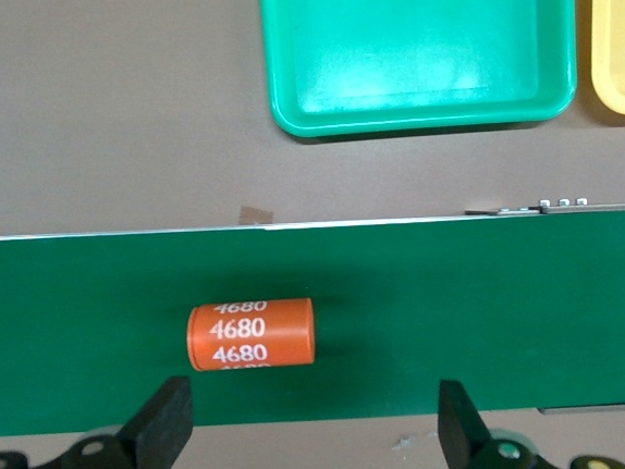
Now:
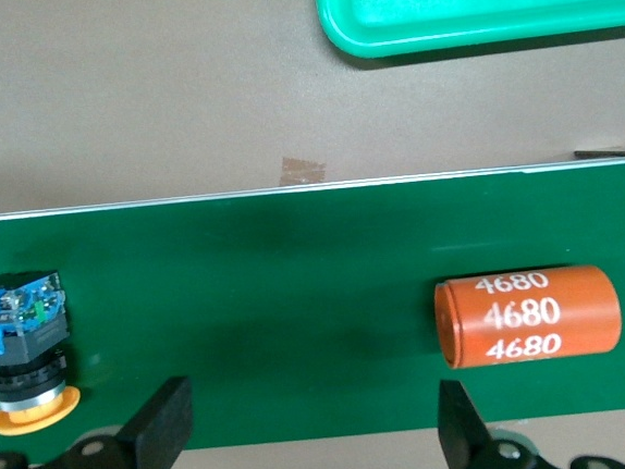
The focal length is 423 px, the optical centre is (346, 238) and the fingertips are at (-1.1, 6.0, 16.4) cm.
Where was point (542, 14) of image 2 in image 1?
[432, 113]
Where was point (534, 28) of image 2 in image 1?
[428, 121]
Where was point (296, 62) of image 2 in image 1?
[254, 137]
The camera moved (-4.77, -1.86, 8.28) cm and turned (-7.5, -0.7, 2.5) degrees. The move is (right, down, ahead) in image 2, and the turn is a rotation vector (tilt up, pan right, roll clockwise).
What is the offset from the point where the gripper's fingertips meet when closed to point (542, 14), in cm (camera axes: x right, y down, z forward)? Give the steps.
In image 1: (432, 113)
Lens distortion: small
With the camera's turn undone = (432, 113) rotated by (7.5, 0.7, -2.5) degrees = (435, 46)
Shift in x = 435 - 542 = -107 px
Pixels from centre = 435 - 346 = 89 px
Depth = (focal length · move right - pixels from centre · move ahead) / shift = (423 · (-4.77) - 89 · 8.28) / (-107) = (-2017.71 - 736.92) / (-107) = -2754.63 / (-107) = 25.7 cm
Right of the camera ≈ 12.1 cm
Down from the camera ≈ -13.7 cm
From the fingertips = (right, down, depth) - fingertips = (12.1, -13.7, 25.7) - (-1.1, 6.0, 16.4) = (13.2, -19.7, 9.3) cm
If I closed now, would that point be between the fingertips? no
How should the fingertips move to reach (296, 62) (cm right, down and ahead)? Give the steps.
In image 1: (254, 137)
Lens distortion: small
With the camera's turn undone = (254, 137) rotated by (7.5, 0.7, -2.5) degrees = (250, 81)
Shift in x = 250 - 296 = -46 px
Pixels from centre = 250 - 346 = -96 px
Depth = (focal length · move right - pixels from centre · move ahead) / shift = (423 · (-4.77) - (-96) · 8.28) / (-46) = (-2017.71 - (-794.88)) / (-46) = -1222.83 / (-46) = 26.6 cm
Right of the camera = (x - centre x) · depth / focal length = (296 - 346) · 26.6 / 423 = -3.1 cm
Down from the camera = (y - centre y) · depth / focal length = (62 - 238) · 26.6 / 423 = -11.1 cm
From the fingertips = (right, down, depth) - fingertips = (-3.1, -11.1, 26.6) - (-1.1, 6.0, 16.4) = (-2.0, -17.1, 10.2) cm
If I closed now, would that point be between the fingertips? no
